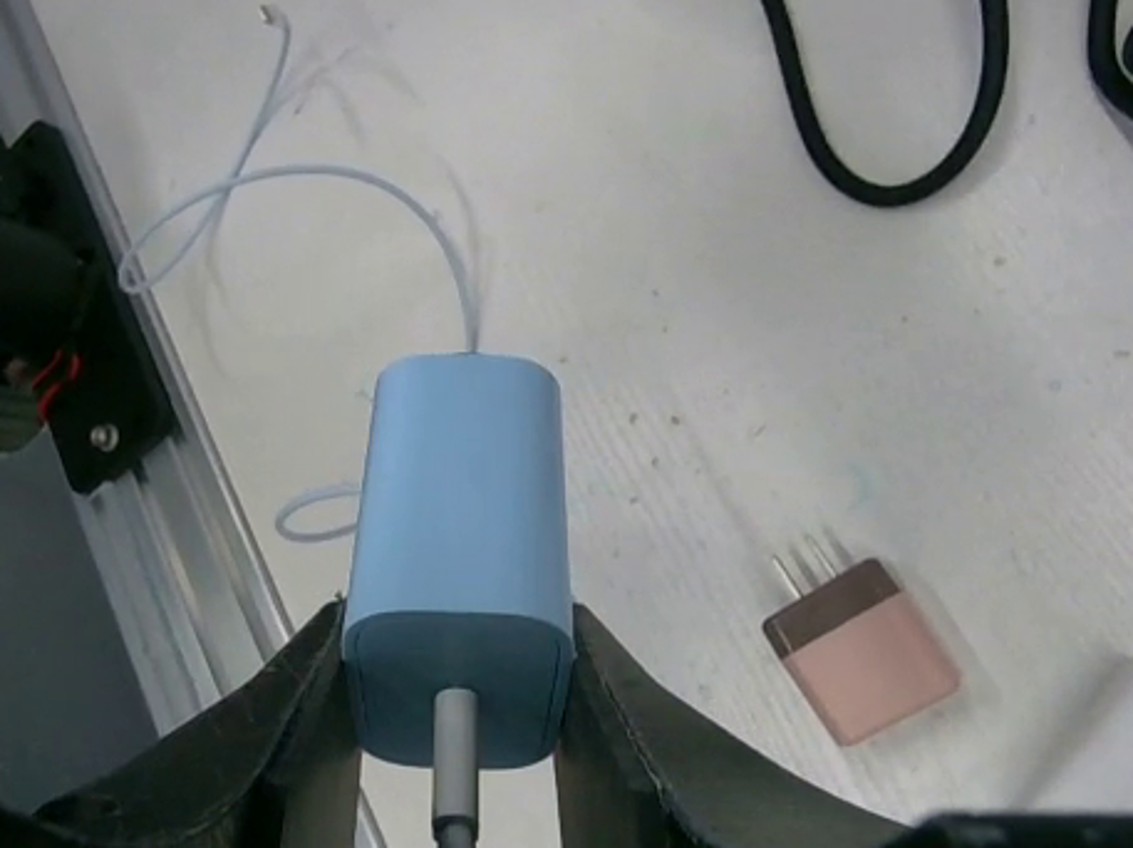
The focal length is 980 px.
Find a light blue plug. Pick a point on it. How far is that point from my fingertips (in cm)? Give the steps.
Where the fingertips would meet: at (459, 624), depth ≈ 14.9 cm
Light blue plug: at (462, 541), depth ≈ 12.7 cm
Forward = object depth - fingertip depth = 12.7 - 14.9 = -2.2 cm
Right of the fingertips ≈ 0.1 cm
Down from the fingertips ≈ -1.3 cm
Total distance = sqrt(forward^2 + right^2 + down^2) = sqrt((-2.2)^2 + 0.1^2 + (-1.3)^2) = 2.6 cm
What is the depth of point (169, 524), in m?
0.461
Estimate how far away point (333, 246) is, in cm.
42.7
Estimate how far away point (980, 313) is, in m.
0.299
